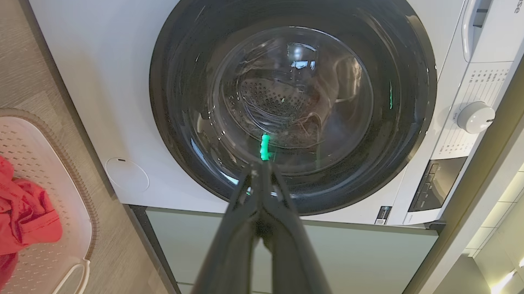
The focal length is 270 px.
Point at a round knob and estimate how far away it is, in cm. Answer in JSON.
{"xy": [475, 117], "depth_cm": 42.3}
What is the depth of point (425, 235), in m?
0.631
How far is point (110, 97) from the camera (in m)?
0.527
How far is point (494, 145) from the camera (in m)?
0.469
